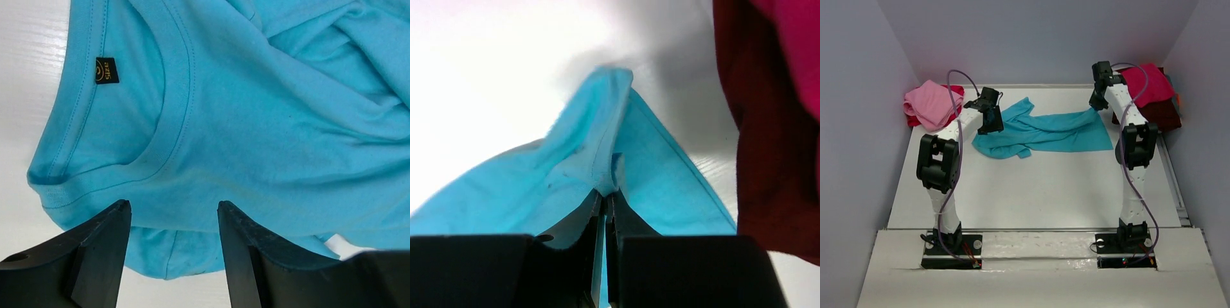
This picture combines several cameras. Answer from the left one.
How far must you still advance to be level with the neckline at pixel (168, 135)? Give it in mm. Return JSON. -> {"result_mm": 61}
